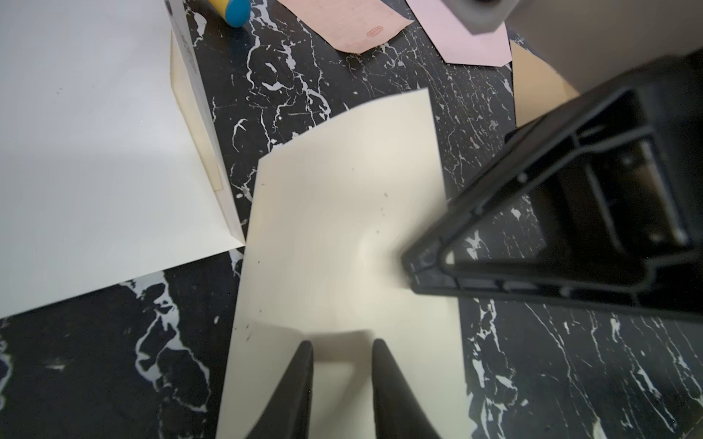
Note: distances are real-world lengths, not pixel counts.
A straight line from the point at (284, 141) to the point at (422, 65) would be 204 millimetres long.
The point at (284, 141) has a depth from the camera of 177 millimetres.
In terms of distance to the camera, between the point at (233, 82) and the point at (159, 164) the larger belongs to the point at (233, 82).
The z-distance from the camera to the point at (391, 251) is 107 millimetres.
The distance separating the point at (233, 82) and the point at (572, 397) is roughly 320 millimetres.
